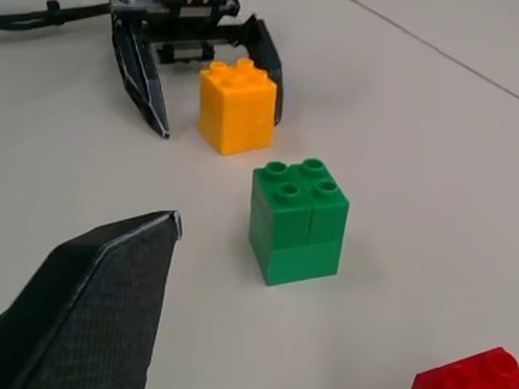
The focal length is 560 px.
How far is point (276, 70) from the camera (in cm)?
33.4
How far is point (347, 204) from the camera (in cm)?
21.9
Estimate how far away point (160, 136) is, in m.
0.32
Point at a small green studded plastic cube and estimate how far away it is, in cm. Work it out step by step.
Pixel: (299, 204)
Opposite edges: (299, 164), (299, 279)
Size in the image = 279 - 164 = 115 px
Actual size ≈ 4.8 cm
Distance = focal length * actual size / size in the image = 560 * 4.8 / 115 = 23.4 cm
